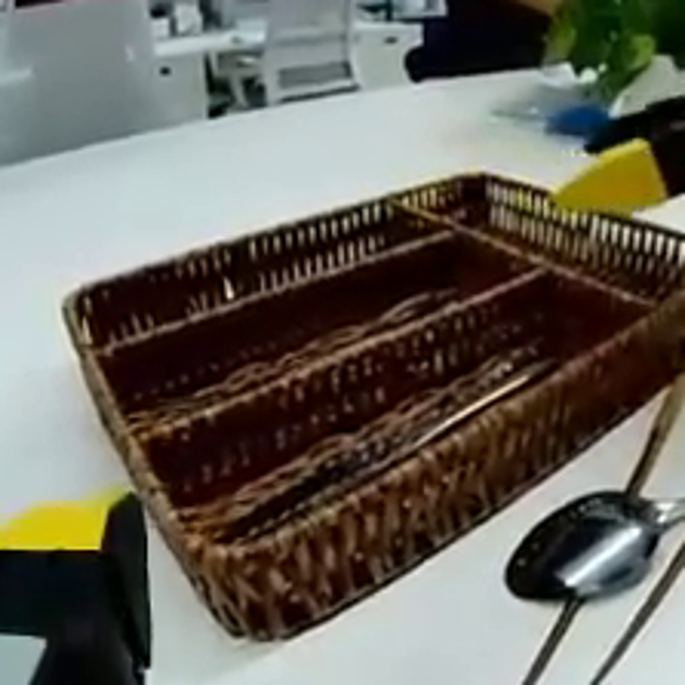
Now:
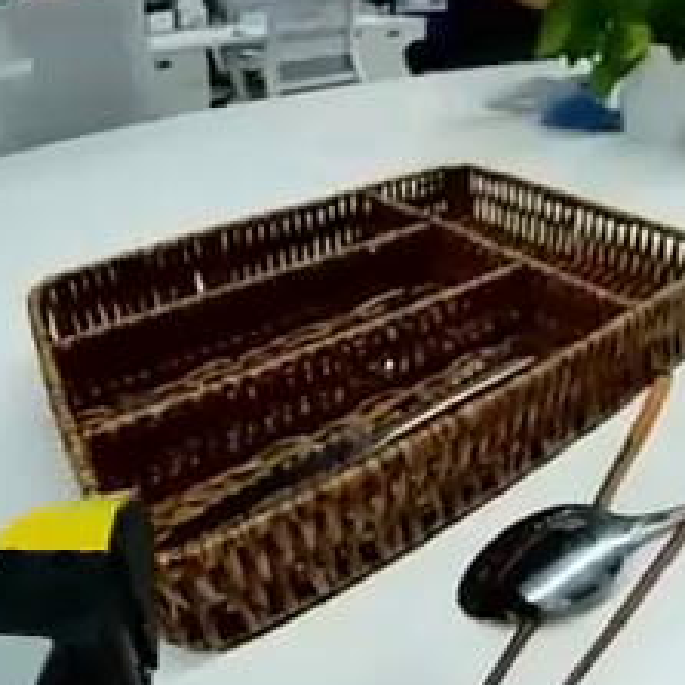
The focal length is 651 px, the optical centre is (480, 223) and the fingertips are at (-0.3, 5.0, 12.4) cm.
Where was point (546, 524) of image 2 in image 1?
[581, 512]
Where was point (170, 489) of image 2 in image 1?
[221, 489]
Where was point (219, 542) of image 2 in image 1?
[291, 534]
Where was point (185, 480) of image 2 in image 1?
[236, 480]
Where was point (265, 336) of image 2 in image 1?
[299, 340]
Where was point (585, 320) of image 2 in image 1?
[610, 321]
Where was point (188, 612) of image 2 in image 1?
[256, 603]
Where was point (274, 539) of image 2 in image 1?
[341, 529]
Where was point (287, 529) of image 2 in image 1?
[352, 520]
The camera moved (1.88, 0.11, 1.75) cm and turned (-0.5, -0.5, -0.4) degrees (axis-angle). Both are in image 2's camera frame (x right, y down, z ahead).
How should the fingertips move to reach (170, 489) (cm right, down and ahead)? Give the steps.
Same point in image 1: (221, 489)
Lens distortion: too large to triangulate
Depth by eye ~ 23.9 cm
Right of the camera ~ -13.3 cm
Down from the camera ~ 11.4 cm
From the fingertips = (right, down, depth) - fingertips = (-13.3, 11.4, 23.9) - (-0.3, 5.0, 12.4) = (-13.0, 6.4, 11.5) cm
Would the fingertips close on that exact spot? no
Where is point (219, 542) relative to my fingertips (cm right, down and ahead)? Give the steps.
Same point in image 1: (291, 534)
Lens distortion: too large to triangulate
Depth by eye ~ 16.7 cm
Right of the camera ~ -7.8 cm
Down from the camera ~ 9.6 cm
From the fingertips = (right, down, depth) - fingertips = (-7.8, 9.6, 16.7) - (-0.3, 5.0, 12.4) = (-7.5, 4.6, 4.3) cm
Would the fingertips close on that exact spot? no
